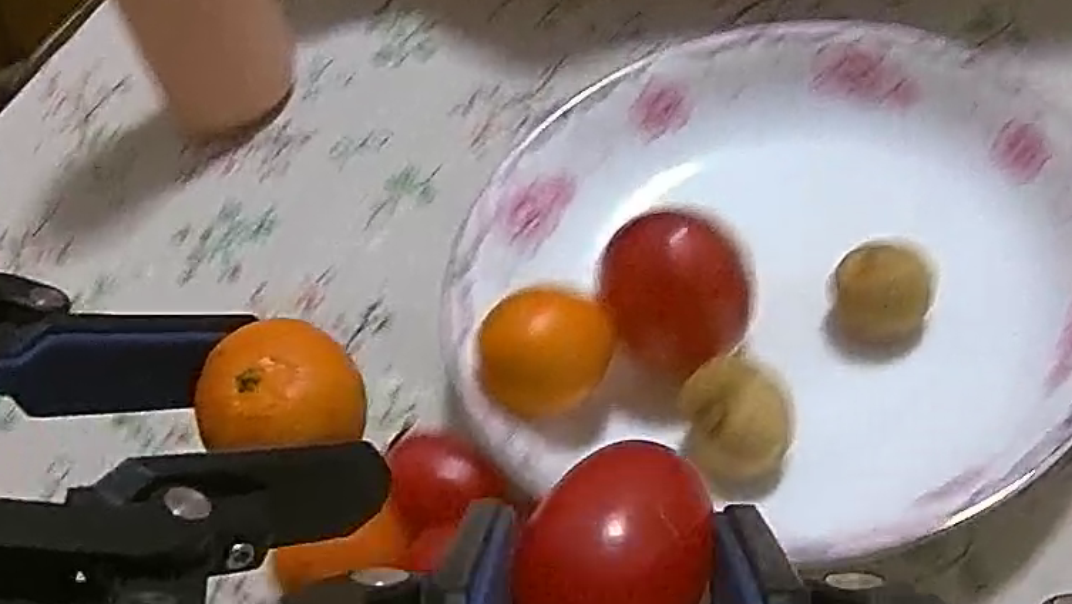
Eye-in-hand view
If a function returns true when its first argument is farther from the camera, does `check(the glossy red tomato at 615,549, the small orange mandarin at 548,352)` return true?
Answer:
no
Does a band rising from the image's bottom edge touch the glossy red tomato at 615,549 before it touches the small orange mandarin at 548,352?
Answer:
yes
